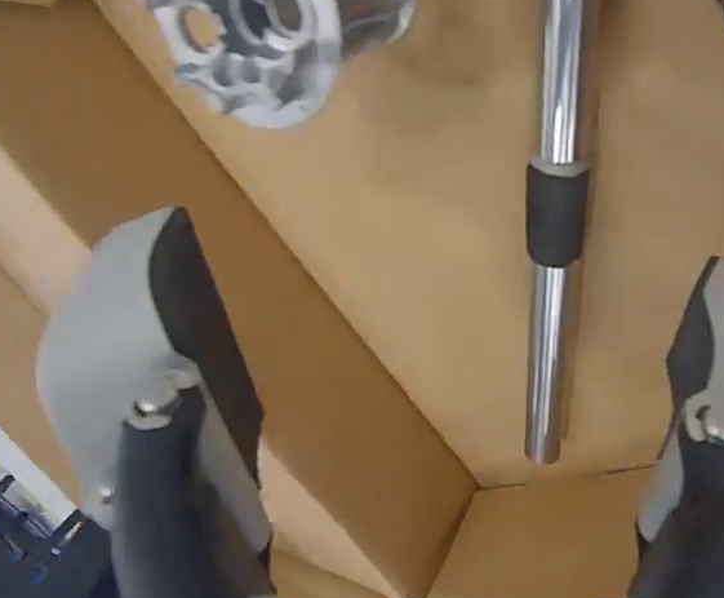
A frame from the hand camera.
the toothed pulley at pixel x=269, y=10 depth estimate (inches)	5.9
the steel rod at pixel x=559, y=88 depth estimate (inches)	6.1
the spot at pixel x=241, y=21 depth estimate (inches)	6.1
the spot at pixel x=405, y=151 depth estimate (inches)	8.6
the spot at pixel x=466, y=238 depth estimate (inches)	9.0
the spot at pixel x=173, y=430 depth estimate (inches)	3.6
